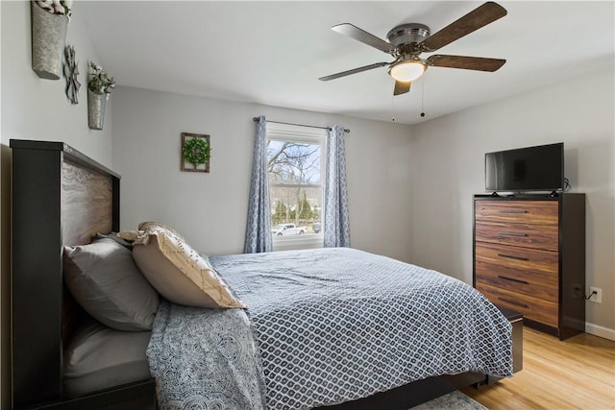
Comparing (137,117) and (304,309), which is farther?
(137,117)

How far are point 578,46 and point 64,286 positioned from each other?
3616mm

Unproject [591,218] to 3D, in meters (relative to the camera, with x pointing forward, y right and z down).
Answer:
(2.92, 2.70, 0.13)

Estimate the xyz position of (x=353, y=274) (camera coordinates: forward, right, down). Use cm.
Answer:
(223, 33, 50)

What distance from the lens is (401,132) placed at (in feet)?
15.9

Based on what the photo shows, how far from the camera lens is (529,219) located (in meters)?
3.00

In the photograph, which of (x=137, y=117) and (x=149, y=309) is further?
(x=137, y=117)

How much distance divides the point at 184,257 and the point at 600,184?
3.62m

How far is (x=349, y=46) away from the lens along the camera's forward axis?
2.42m

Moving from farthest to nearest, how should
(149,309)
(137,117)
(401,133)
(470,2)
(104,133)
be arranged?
(401,133), (137,117), (104,133), (470,2), (149,309)

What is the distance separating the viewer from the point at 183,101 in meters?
3.50

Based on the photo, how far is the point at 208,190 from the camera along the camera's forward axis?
3619 millimetres

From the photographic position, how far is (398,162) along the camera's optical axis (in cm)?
482

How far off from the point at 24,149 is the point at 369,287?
5.52 ft

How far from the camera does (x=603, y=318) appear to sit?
2832mm

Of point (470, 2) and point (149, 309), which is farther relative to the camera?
point (470, 2)

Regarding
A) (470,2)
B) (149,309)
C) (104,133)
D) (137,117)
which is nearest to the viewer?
(149,309)

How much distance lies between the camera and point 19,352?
90 cm

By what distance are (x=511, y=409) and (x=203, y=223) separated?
10.4 feet

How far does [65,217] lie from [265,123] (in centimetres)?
291

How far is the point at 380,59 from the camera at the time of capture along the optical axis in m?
2.64

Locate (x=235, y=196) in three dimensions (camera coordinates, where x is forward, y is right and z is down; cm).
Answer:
(375, -88, -11)

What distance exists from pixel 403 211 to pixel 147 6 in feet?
13.4
